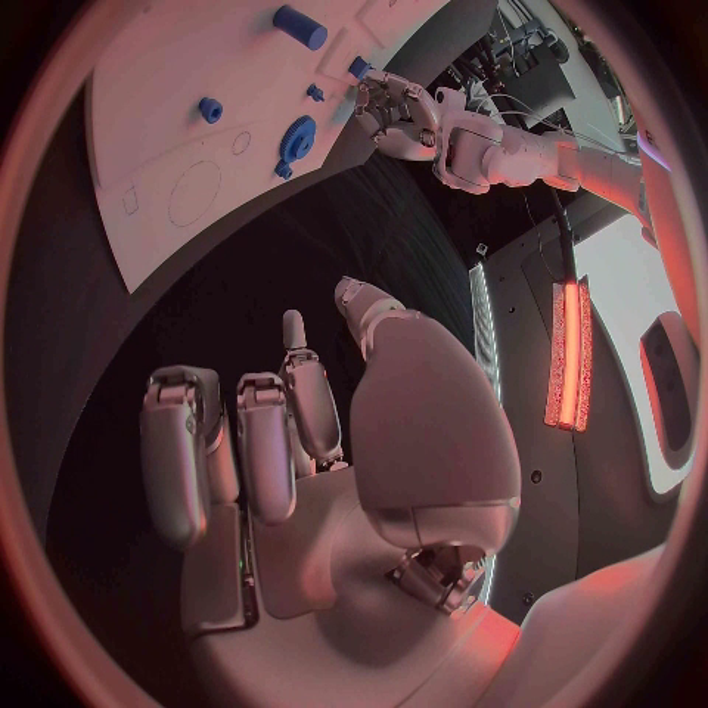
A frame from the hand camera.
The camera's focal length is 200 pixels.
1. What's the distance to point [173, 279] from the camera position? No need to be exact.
8 inches or so.
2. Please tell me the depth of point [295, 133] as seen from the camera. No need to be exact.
Close to 7 inches.
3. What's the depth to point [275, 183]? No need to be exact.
10 inches from the camera.
